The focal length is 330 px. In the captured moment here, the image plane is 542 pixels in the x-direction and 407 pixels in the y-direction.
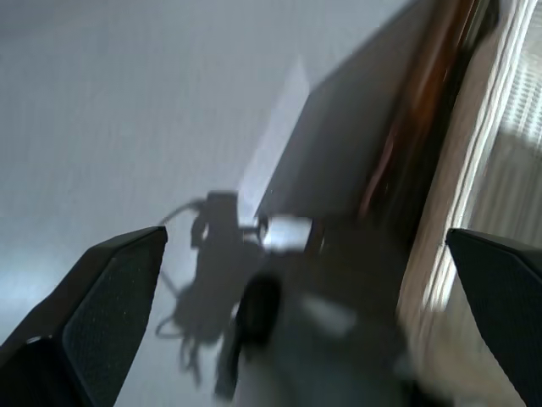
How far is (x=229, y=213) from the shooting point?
0.620m

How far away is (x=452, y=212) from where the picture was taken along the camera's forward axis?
0.807 ft

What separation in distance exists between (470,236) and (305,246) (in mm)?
538

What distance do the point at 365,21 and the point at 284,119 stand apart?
272mm

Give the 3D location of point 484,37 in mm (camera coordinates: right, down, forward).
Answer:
(181, -140, 275)

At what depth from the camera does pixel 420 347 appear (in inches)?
9.45

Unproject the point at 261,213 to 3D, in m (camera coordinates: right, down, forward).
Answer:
(-0.013, 0.013, 0.626)

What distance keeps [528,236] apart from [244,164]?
0.444 metres

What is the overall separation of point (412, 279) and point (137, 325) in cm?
23.3

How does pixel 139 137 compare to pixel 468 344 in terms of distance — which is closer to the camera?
pixel 468 344

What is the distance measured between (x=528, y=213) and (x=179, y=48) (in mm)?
609

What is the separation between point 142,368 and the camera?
0.583 metres

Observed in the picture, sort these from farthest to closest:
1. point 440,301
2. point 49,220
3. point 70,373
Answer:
point 49,220
point 440,301
point 70,373

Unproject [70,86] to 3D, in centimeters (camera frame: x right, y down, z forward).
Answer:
(-36.2, -21.8, 60.7)

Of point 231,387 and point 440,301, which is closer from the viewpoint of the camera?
point 440,301

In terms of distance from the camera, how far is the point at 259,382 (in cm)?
60.2

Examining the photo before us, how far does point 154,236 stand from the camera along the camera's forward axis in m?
0.098

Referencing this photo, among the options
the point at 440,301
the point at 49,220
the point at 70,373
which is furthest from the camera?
the point at 49,220

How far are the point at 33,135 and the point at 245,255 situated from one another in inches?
17.20

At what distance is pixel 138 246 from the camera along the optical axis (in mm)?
91

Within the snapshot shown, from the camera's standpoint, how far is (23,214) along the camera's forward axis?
579mm

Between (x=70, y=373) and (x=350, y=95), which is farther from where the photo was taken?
(x=350, y=95)

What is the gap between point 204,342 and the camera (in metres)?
0.598
